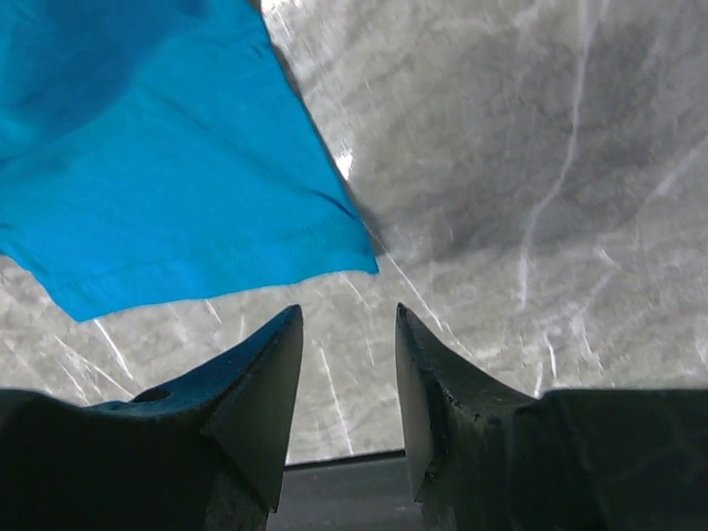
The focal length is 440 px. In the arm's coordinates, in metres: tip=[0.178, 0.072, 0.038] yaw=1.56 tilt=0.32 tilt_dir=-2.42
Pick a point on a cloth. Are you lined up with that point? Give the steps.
Cloth: pixel (168, 174)
Going straight down, the gripper lands at: (365, 267)
Error right in the picture ≈ -0.076 m
Error up in the picture ≈ 0.033 m
Picture right, in the arm's axes = (cos(yaw), sin(yaw)) = (cos(1.56), sin(1.56)) = (0.011, 1.000)
Picture up, in the arm's axes = (-sin(yaw), cos(yaw)) = (-1.000, 0.011)
Move = error right * picture right + error up * picture up = -0.076 * (0.011, 1.000) + 0.033 * (-1.000, 0.011) = (-0.034, -0.076) m
Target = tip + move = (0.178, 0.072) + (-0.034, -0.076) = (0.144, -0.004) m
Distance to move = sqrt((-0.034)^2 + (-0.076)^2) = 0.083 m
Lined up (within 0.02 m)? 0.083 >= 0.02, so no
